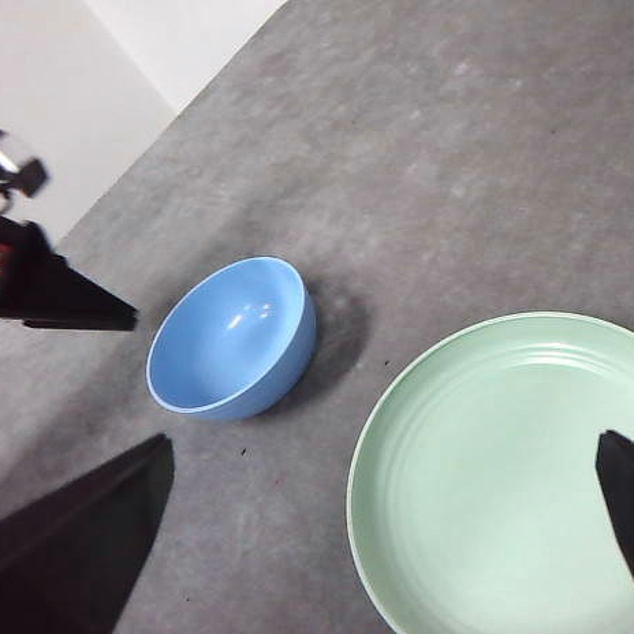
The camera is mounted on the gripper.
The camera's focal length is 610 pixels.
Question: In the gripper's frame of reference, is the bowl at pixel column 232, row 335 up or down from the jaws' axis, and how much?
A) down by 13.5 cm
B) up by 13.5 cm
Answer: A) down by 13.5 cm

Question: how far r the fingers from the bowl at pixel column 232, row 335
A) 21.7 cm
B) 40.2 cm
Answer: B) 40.2 cm

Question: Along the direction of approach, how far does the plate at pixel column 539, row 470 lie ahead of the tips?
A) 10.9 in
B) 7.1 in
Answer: B) 7.1 in

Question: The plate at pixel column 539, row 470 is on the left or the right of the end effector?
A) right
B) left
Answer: A) right

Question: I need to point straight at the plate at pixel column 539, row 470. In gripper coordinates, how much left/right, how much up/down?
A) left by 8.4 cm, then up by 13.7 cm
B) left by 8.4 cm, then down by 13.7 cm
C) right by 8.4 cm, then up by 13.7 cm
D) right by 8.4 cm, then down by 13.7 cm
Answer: D) right by 8.4 cm, then down by 13.7 cm

